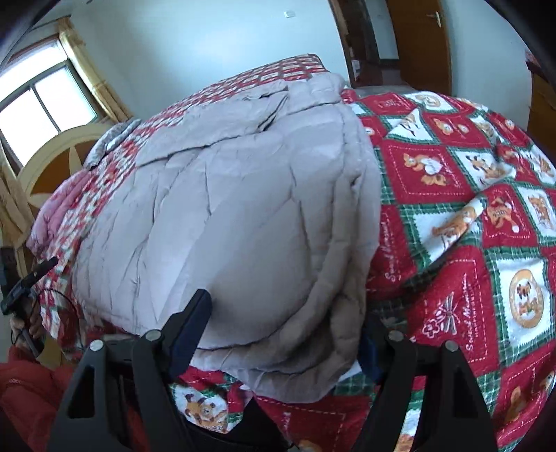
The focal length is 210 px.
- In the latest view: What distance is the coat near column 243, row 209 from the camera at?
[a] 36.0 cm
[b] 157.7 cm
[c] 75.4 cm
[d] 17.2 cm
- [d] 17.2 cm
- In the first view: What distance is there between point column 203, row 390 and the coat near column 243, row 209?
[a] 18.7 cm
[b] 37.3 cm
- [a] 18.7 cm
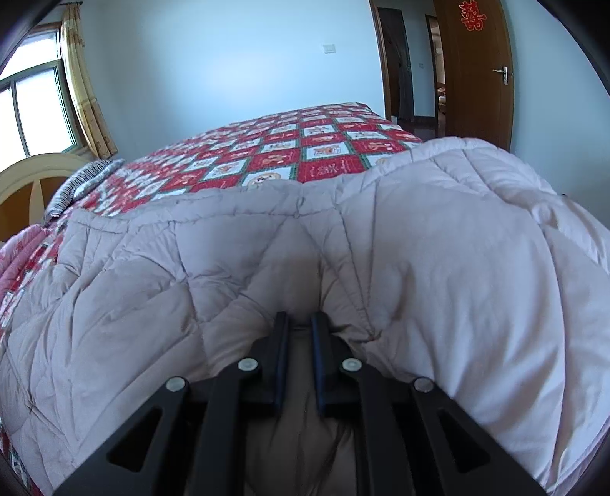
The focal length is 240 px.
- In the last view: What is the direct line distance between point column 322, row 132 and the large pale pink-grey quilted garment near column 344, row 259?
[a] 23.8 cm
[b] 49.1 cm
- [b] 49.1 cm
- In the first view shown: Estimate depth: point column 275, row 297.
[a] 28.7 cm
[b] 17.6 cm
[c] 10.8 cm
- [c] 10.8 cm
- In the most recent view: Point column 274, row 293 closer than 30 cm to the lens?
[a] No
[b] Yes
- [b] Yes
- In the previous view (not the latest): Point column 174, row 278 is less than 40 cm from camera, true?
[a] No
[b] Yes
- [b] Yes
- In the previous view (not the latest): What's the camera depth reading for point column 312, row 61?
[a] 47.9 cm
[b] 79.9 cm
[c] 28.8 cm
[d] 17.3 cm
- [b] 79.9 cm
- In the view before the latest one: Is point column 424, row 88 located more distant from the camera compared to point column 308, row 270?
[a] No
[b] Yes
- [b] Yes
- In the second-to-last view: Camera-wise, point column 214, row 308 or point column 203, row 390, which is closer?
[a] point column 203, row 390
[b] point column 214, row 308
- [b] point column 214, row 308
